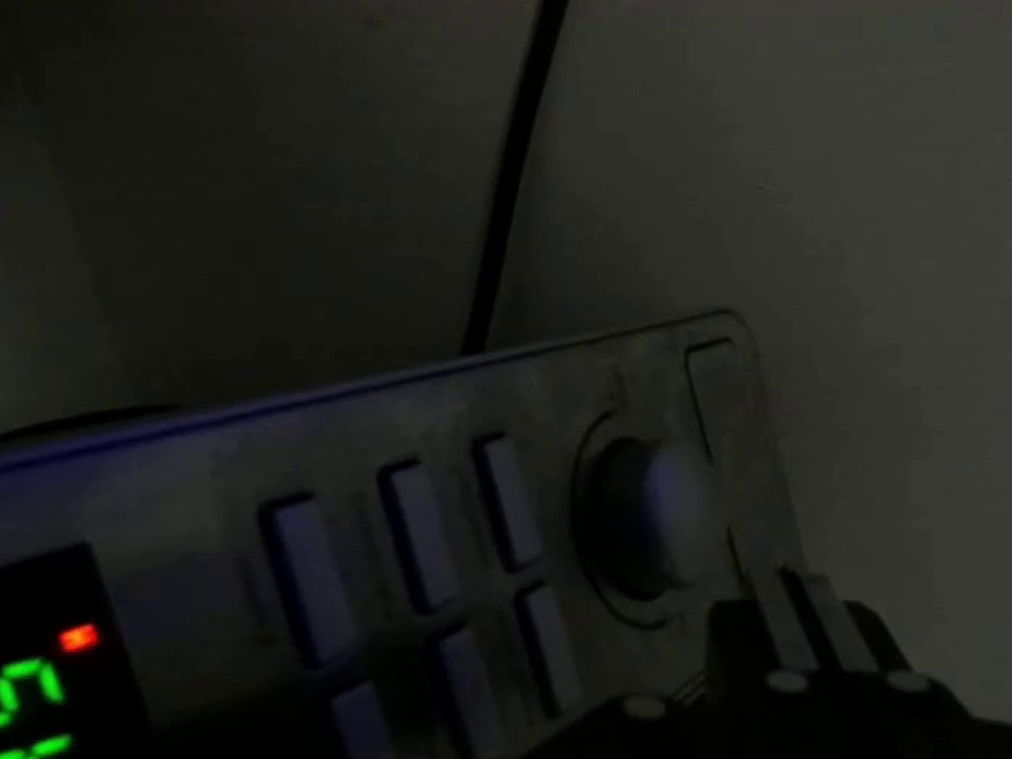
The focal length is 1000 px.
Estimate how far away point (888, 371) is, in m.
0.262
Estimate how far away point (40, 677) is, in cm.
11.2
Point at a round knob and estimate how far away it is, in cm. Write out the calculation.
Position in the image: (647, 486)
Opposite edges: (640, 440), (658, 593)
Apparent size = sqrt((658 - 640)^2 + (593 - 440)^2) = 154 px
Physical size ≈ 3.1 cm
Distance from the camera = focal length * physical size / apparent size = 1000 * 3.1 / 154 = 20.1 cm
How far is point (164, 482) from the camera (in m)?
0.126
